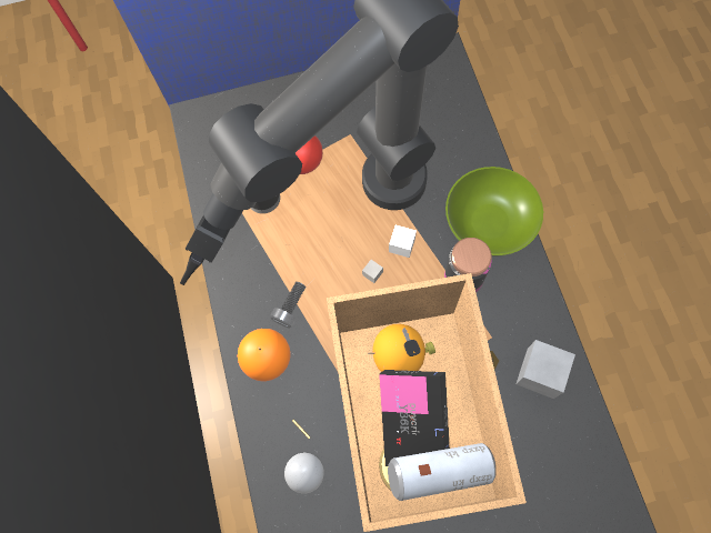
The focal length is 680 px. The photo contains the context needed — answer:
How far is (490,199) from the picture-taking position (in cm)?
114.5

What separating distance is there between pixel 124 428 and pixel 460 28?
5.527 feet

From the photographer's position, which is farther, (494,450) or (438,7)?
(494,450)

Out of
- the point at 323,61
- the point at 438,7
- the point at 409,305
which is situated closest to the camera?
the point at 438,7

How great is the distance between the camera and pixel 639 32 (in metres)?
2.239

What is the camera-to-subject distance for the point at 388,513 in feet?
3.223

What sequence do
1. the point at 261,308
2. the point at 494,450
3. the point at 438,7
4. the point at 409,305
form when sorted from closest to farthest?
the point at 438,7, the point at 494,450, the point at 409,305, the point at 261,308

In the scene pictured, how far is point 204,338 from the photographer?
1940 millimetres

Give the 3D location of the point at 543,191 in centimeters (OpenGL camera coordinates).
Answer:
(57.1, 22.7, -205.8)

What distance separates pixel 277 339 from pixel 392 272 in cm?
22.4

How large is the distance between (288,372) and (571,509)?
46.4 cm

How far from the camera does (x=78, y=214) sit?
4.286 ft

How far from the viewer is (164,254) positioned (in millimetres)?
2031

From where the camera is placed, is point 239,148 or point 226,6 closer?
point 239,148

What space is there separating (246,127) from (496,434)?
0.510 meters

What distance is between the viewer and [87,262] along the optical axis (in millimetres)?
1284

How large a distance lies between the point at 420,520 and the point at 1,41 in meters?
2.245

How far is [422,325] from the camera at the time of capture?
3.525 feet

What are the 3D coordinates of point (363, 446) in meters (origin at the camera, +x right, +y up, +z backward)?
(0.012, -0.270, -1.015)

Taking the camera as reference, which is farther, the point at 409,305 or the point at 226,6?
the point at 226,6

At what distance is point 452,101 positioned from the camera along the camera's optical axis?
121.7 cm

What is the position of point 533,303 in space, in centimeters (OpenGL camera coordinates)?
(28.5, -6.0, -108.6)

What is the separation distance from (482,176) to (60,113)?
1632 millimetres
